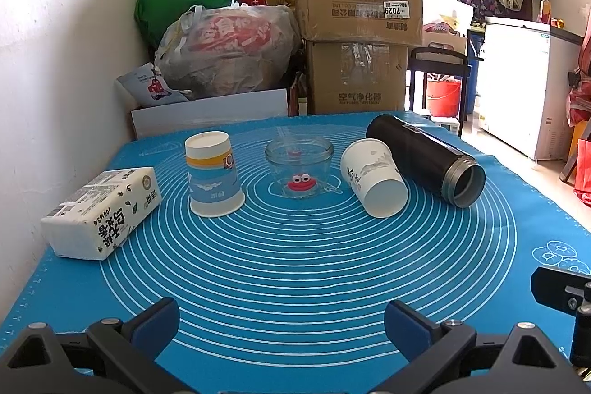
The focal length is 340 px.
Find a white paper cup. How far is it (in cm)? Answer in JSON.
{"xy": [374, 185], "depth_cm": 33.0}
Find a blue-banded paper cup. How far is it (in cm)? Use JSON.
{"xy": [214, 173], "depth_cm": 35.8}
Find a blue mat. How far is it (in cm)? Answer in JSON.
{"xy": [284, 270], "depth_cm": 29.5}
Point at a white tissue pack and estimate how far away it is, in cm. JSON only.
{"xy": [101, 212], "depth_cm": 30.2}
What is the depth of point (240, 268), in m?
0.30
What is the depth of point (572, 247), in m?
0.28
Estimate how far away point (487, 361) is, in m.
0.08
